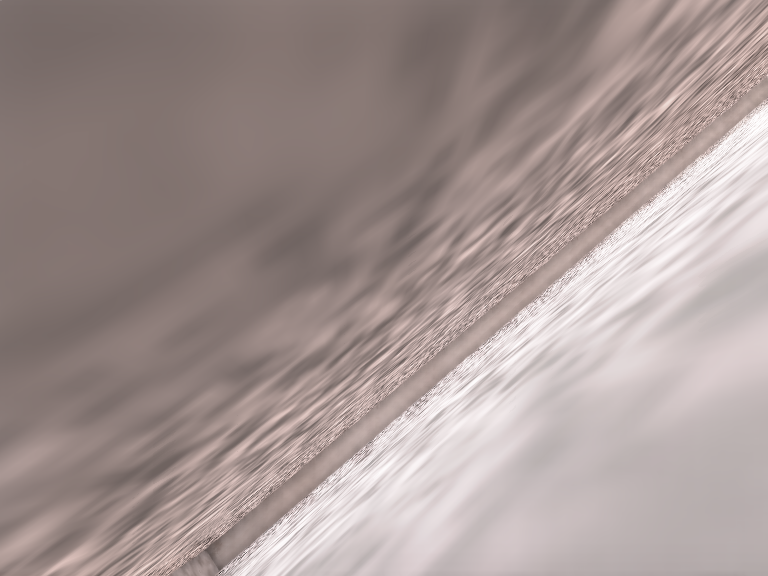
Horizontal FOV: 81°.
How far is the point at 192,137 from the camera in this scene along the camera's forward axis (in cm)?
8.4

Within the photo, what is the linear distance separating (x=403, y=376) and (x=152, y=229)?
1.49m

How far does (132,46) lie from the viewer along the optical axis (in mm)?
64

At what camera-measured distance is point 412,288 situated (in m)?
0.36

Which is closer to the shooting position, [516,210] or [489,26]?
[489,26]

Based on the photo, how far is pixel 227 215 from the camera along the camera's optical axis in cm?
11.1

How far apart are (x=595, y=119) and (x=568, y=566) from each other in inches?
12.51

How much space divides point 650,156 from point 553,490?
126.7cm

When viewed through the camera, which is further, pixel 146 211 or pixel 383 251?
pixel 383 251

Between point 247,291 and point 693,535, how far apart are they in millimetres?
132

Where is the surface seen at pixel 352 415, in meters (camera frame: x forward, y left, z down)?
(1.297, 0.091, 0.368)

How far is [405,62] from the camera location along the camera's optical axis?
4.36 inches

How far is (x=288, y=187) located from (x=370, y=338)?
11.89 inches

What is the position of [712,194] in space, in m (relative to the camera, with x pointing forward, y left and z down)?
(0.399, -0.292, -0.083)

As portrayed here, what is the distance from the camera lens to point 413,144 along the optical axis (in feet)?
0.49

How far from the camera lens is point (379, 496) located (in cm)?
30.8

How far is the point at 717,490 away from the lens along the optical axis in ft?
0.21

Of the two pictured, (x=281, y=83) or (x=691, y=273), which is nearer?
(x=281, y=83)

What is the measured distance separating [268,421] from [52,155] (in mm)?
357

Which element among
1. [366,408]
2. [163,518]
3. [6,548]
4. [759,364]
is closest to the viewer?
[759,364]

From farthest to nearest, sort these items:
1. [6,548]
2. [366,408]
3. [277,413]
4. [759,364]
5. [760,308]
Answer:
[366,408] → [277,413] → [6,548] → [760,308] → [759,364]

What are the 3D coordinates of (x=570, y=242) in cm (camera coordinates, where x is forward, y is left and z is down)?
(237.5, -98.7, -24.1)

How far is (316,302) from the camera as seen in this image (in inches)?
8.50
